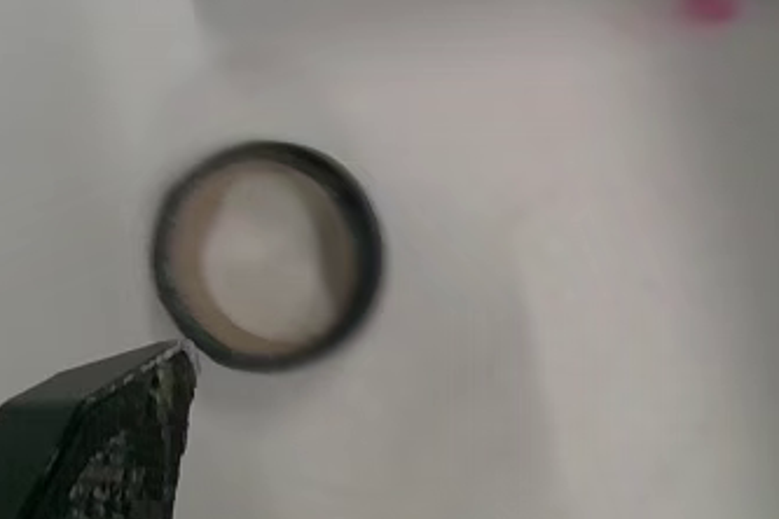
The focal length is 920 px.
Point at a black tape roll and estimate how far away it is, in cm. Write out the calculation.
Pixel: (338, 204)
Edge pixels: (173, 319), (364, 192)
Apparent size = sqrt((364 - 173)^2 + (319 - 192)^2) = 229 px
Physical size: about 4.3 cm
Distance from the camera = focal length * physical size / apparent size = 920 * 4.3 / 229 = 17.3 cm
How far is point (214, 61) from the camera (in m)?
0.164
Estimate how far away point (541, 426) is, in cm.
15.7
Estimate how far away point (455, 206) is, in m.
0.157
